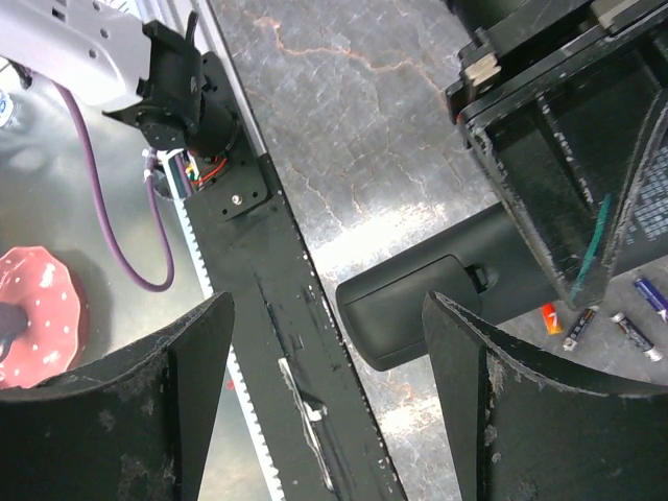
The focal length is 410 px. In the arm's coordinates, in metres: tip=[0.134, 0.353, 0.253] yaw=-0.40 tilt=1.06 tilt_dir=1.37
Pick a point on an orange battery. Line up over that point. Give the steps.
Orange battery: pixel (548, 315)
Spot straight below the gripper: (414, 304)
Offset right in the image ≈ 0.110 m
Offset up in the image ≈ -0.010 m
Image right, in the arm's axes = (cos(yaw), sin(yaw)) = (cos(-0.40), sin(-0.40)) = (0.921, -0.389)
Image up, in the arm's axes = (-sin(yaw), cos(yaw)) = (0.389, 0.921)
Move = offset right × image right + offset up × image up = 0.110 × (0.921, -0.389) + (-0.010) × (0.389, 0.921) = (0.097, -0.052) m
Target = tip + move = (0.134, 0.353) + (0.097, -0.052) = (0.231, 0.301) m
Length of the move = √(0.097² + (-0.052)²) = 0.110 m
Already lined up (within 0.02 m)? 0.110 ≥ 0.02, so no
